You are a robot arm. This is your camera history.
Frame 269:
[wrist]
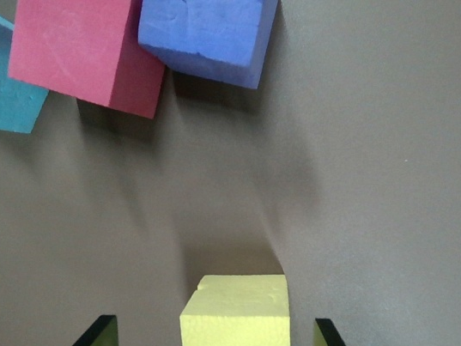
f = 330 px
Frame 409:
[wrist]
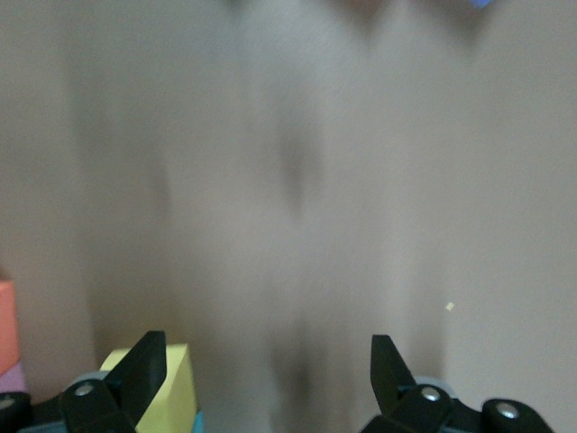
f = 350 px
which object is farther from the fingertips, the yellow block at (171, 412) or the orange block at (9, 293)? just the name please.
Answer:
The orange block.
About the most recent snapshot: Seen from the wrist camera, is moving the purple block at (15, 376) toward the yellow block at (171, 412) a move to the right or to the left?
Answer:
Right.
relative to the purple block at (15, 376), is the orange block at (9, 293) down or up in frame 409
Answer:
Up.
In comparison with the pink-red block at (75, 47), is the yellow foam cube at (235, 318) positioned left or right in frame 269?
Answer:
Right.
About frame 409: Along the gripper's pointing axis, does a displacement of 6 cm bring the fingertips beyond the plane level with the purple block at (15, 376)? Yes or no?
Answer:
No.
